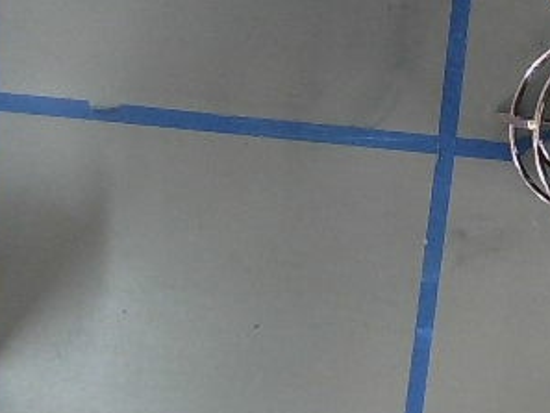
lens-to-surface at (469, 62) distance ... 44 cm
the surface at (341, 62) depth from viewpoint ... 45 cm
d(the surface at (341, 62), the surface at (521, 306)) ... 16 cm
